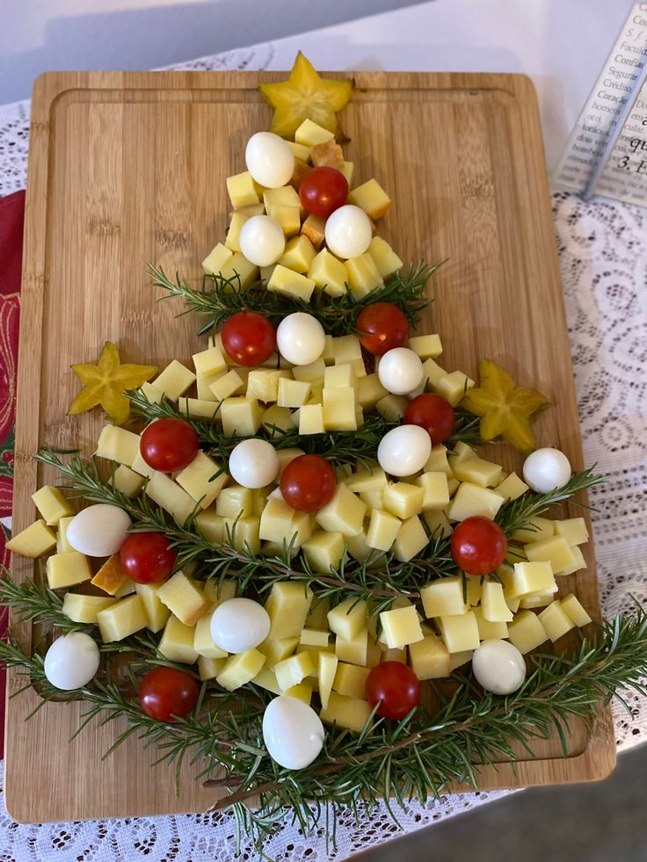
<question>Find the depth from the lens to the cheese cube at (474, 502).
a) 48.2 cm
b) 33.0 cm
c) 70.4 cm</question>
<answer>a) 48.2 cm</answer>
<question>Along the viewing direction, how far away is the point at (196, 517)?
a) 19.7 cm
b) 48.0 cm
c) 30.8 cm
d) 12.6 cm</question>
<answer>b) 48.0 cm</answer>
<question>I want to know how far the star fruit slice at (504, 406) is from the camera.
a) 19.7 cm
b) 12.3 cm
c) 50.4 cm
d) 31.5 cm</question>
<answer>c) 50.4 cm</answer>
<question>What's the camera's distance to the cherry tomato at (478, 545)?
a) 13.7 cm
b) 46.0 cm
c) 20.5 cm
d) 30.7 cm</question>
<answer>b) 46.0 cm</answer>
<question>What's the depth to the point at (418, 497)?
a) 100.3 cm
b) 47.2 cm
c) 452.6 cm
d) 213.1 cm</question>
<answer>b) 47.2 cm</answer>
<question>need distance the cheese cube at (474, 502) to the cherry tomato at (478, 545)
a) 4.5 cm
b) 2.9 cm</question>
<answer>b) 2.9 cm</answer>
